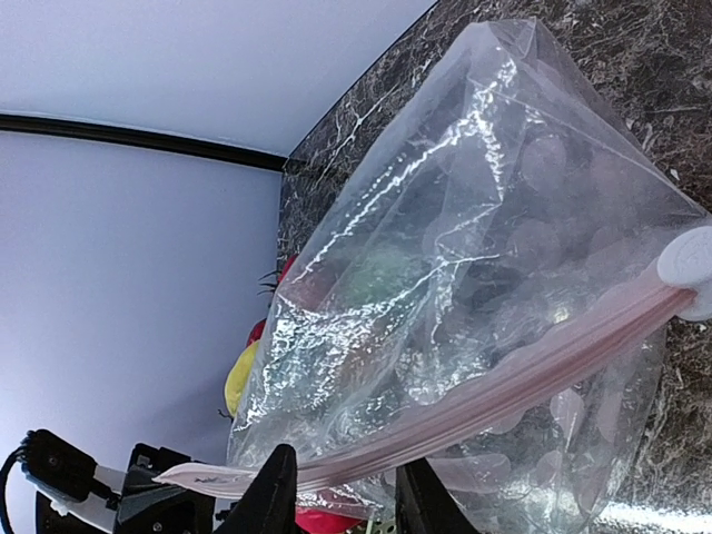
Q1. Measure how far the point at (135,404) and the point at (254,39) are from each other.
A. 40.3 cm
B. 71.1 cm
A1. B.

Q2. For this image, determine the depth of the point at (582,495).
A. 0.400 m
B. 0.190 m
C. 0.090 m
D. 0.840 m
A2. B.

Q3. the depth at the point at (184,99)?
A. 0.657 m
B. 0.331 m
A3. A.

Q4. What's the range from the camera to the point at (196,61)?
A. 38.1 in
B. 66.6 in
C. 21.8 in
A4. C.

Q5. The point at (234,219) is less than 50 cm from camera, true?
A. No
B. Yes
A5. A.

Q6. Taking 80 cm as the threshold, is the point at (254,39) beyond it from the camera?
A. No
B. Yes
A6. A.

